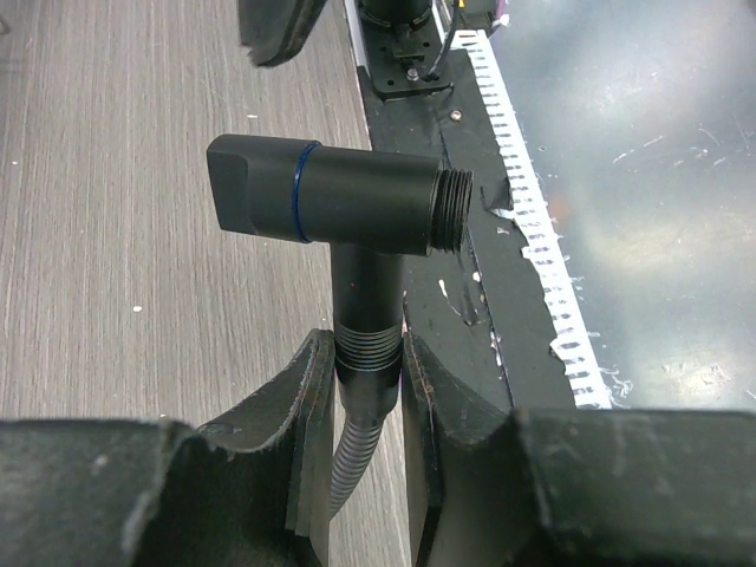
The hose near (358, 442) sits 15.2 cm from the camera.
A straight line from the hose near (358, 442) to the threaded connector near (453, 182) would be 9.2 cm long.
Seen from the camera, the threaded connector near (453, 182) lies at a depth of 10.4 cm.
